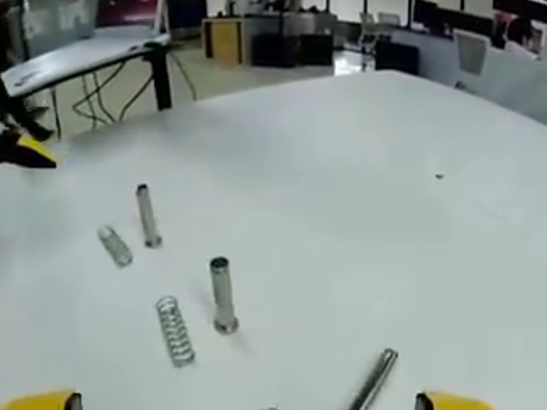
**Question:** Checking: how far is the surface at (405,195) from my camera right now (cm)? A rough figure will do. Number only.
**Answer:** 39

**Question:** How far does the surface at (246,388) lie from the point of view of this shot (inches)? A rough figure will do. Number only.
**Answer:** 8

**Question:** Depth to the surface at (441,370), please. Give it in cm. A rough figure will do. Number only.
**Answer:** 20

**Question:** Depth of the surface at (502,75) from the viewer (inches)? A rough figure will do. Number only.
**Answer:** 32

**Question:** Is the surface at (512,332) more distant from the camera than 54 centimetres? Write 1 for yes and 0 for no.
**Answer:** 0

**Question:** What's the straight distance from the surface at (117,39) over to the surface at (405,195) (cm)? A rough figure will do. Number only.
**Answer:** 55

